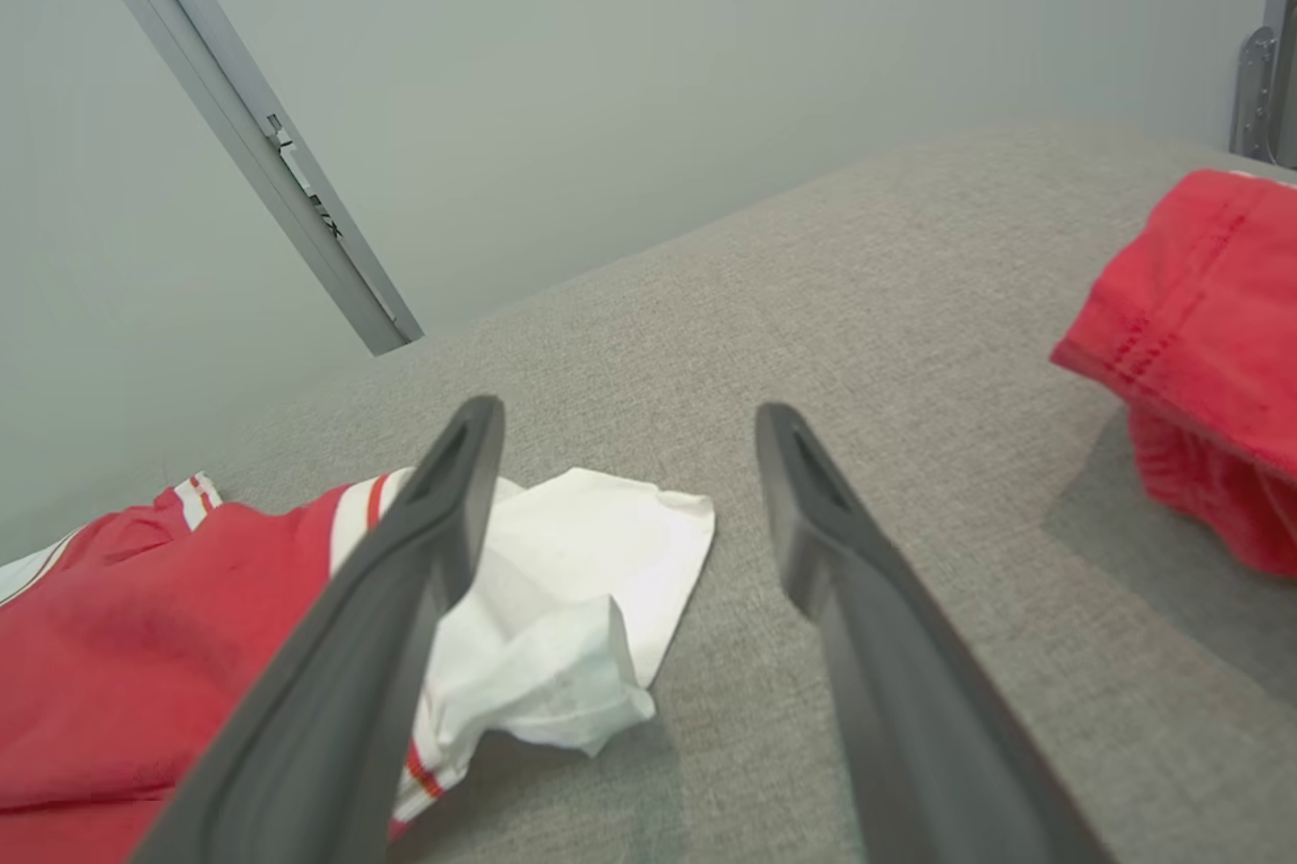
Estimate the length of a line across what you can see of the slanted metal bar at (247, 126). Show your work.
True size: about 6.7 cm
Opposite edges: (221, 143), (281, 105)
Size in pixels = sqrt((281 - 221)^2 + (143 - 105)^2) = 71 px
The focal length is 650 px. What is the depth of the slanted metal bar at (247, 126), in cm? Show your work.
Depth = focal length * true size / size in pixels = 650 * 6.7 / 71 = 61.3 cm
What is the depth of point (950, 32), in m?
0.62
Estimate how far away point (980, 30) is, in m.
0.62
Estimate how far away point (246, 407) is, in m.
0.73
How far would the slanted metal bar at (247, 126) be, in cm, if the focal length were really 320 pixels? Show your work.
Depth = focal length * true size / size in pixels = 320 * 6.7 / 71 = 30.2 cm
